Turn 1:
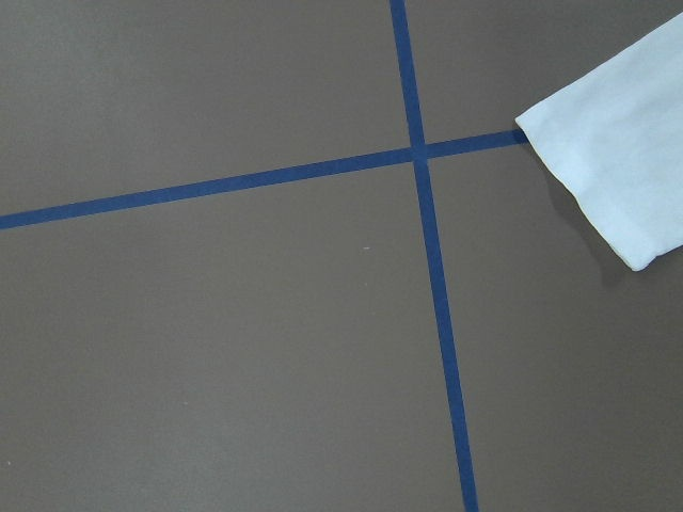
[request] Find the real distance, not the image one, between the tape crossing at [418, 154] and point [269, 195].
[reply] 0.108 meters
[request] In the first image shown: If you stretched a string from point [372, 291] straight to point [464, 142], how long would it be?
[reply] 0.120 meters
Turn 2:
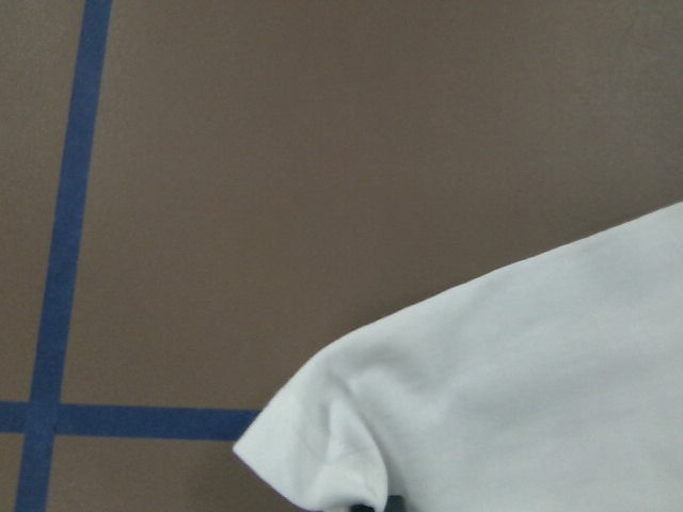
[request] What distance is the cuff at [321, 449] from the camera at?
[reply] 0.158 meters
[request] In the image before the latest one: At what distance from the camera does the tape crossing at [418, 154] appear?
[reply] 0.340 meters
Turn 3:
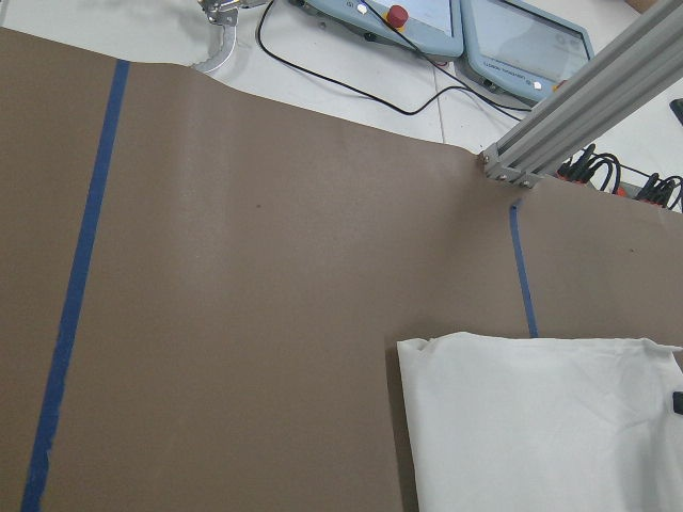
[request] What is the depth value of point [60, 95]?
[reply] 0.379 meters
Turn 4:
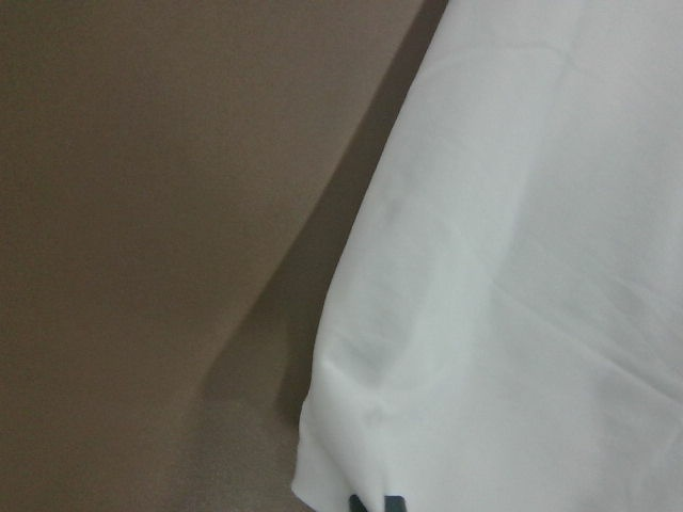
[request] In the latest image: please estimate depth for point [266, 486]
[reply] 0.185 meters
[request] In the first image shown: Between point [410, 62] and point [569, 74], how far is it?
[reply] 0.106 meters
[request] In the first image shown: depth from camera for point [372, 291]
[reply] 0.347 meters
